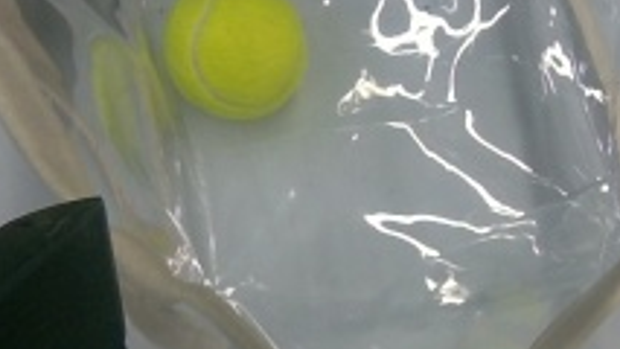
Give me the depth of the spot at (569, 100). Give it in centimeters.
approx. 34.2 centimeters
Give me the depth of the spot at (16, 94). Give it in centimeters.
approx. 12.7 centimeters
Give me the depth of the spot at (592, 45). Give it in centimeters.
approx. 34.9 centimeters
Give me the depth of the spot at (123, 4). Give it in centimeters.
approx. 35.4 centimeters
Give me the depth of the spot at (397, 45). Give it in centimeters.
approx. 35.7 centimeters
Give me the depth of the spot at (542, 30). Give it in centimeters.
approx. 35.4 centimeters
